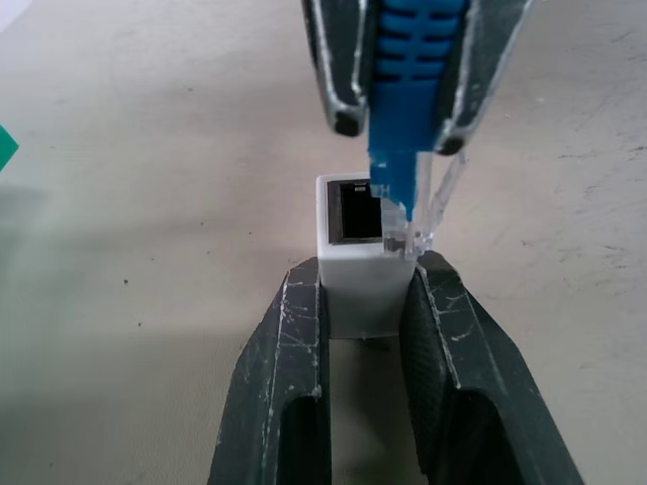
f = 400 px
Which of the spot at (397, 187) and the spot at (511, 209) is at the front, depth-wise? That would be the spot at (397, 187).
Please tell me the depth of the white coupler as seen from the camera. I'd estimate 74 millimetres.
